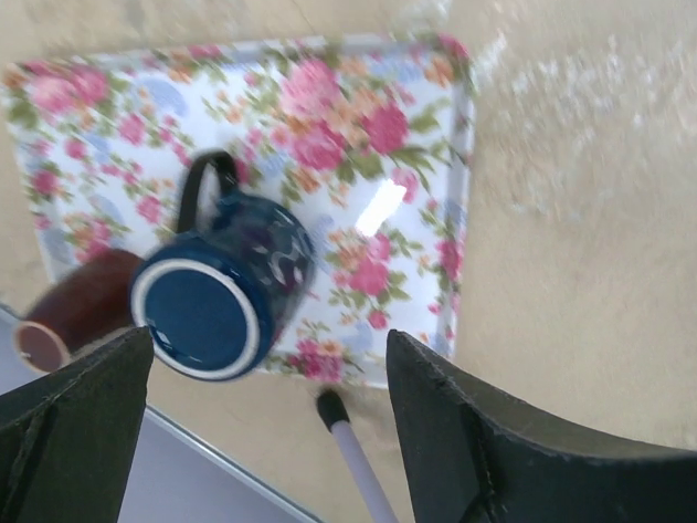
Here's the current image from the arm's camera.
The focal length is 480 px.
Q: Roughly how long would you say the dark blue mug is?
A: About 0.113 meters
Q: Distance of the floral tray from the lens?
A: About 0.264 meters
Q: At what distance from the camera does the brown cylinder appear?
A: About 0.290 meters
Q: Let's figure out how wide the dark blue mug is.
A: About 0.074 meters
Q: What's the camera's distance to the dark blue mug?
A: About 0.226 meters
